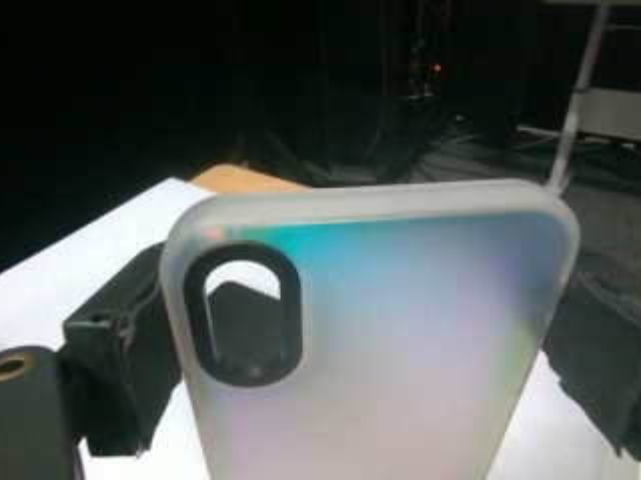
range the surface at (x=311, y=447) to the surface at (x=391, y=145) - 159.5 cm
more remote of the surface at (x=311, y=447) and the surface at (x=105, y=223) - the surface at (x=105, y=223)
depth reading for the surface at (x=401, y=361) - 8.1 cm
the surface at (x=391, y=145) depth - 161.2 cm
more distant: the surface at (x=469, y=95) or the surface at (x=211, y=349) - the surface at (x=469, y=95)
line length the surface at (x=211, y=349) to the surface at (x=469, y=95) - 197.7 cm
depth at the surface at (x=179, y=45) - 131.1 cm
